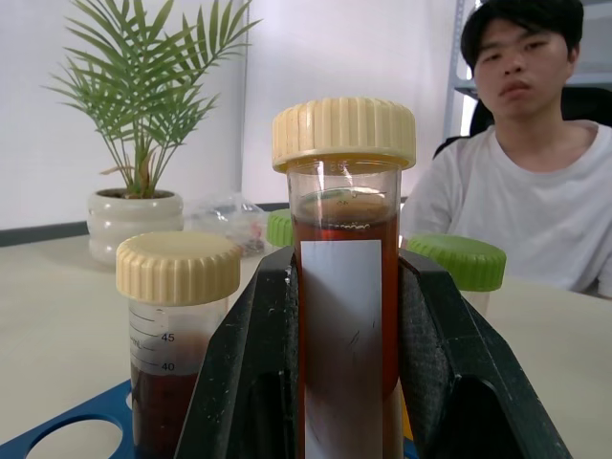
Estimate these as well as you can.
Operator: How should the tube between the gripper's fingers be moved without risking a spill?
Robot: Keep it upright and grip it firmly.
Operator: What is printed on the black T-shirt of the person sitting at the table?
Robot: The person's T-shirt is white, not black, and no print is visible on it.
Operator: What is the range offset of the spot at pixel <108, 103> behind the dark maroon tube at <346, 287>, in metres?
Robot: around 0.282 m
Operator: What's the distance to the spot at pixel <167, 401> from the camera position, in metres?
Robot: around 0.110 m
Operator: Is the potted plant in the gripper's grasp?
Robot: No, the potted plant is standing on the table in the background.
